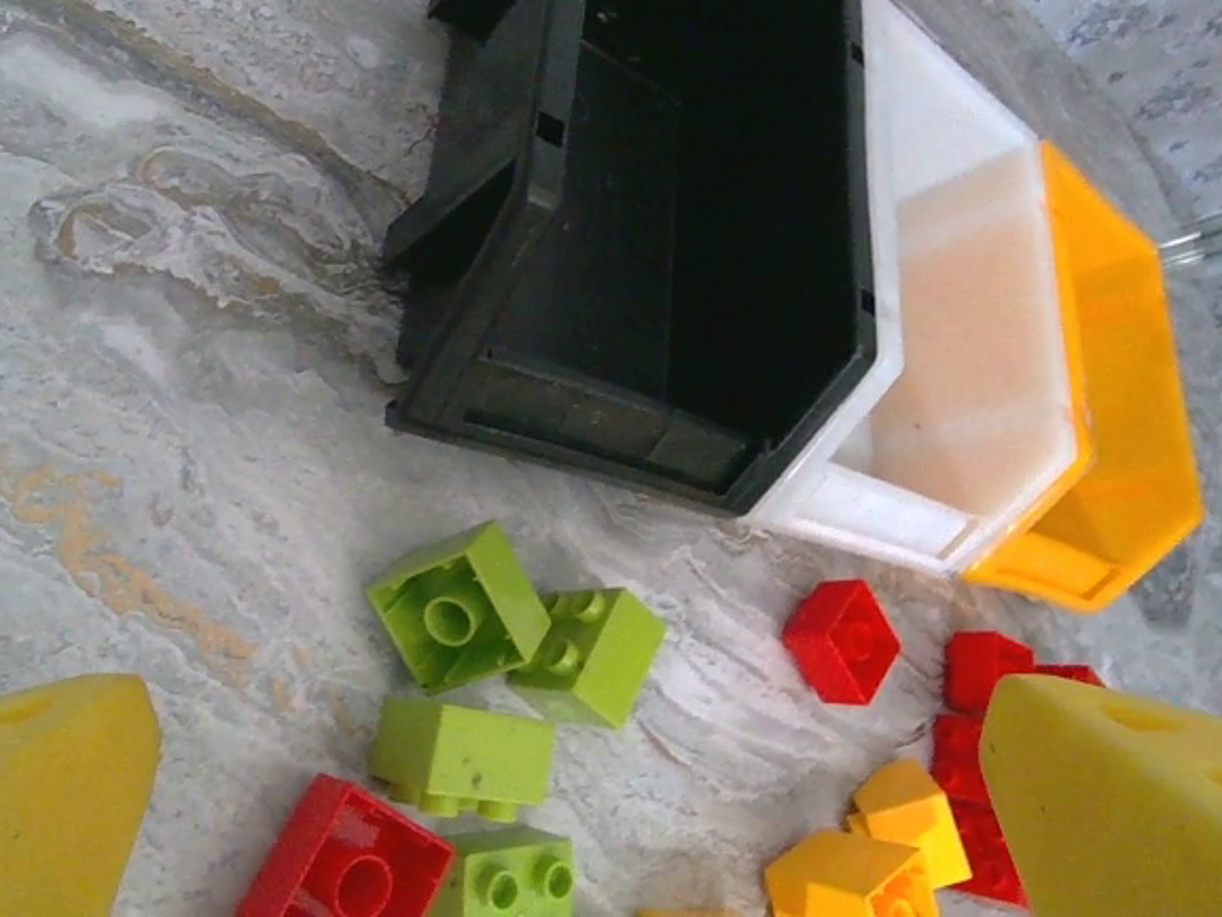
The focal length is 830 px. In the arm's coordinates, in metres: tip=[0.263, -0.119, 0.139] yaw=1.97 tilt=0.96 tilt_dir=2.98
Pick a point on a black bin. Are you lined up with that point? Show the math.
Black bin: at (695, 176)
Spot straight below the gripper: (236, 700)
Offset right in the picture ≈ 0.139 m
Offset up in the picture ≈ 0.182 m
Picture right, in the arm's axes = (cos(yaw), sin(yaw)) = (cos(1.97), sin(1.97)) = (-0.389, 0.921)
Picture up, in the arm's axes = (-sin(yaw), cos(yaw)) = (-0.921, -0.389)
Move = offset right × picture right + offset up × picture up = 0.139 × (-0.389, 0.921) + 0.182 × (-0.921, -0.389) = (-0.222, 0.057) m
Target = tip + move = (0.263, -0.119) + (-0.222, 0.057) = (0.041, -0.062) m
Distance to move = √((-0.222)² + 0.057²) = 0.229 m
Lined up (within 0.02 m)? 0.229 ≥ 0.02, so no
